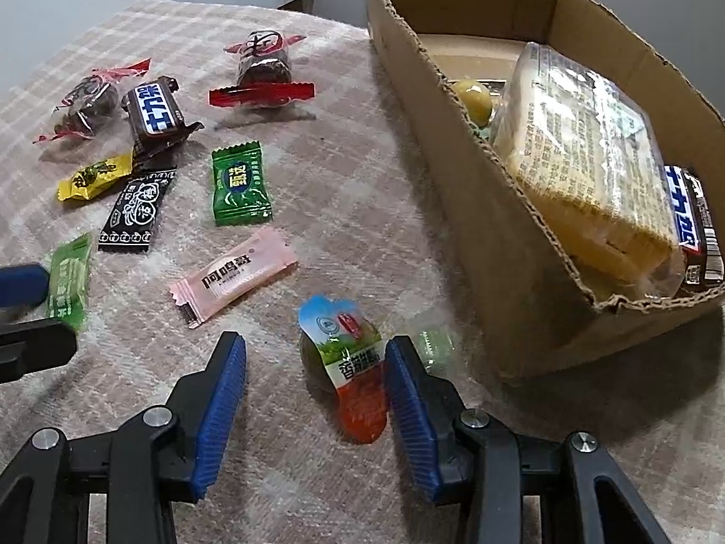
- What's your best estimate of how long the pink packet at (262, 256) is? [millimetres] A rough figure will do. Digits only.
= 48
- Find the depth of the green packet at (240, 199). [millimetres] A rough figure will do. Digits only.
= 161
- What does the green packet at (240, 199) measure across? [millimetres] A rough figure will do. Digits only.
= 22
- Compute the norm of the vector from the pink packet at (262, 256) to the green packet at (240, 199). [millimetres] A rough figure will do. Digits only.
= 29
- At what distance from the camera does the cardboard box appear? [millimetres] A rough figure will do. Digits only.
= 236
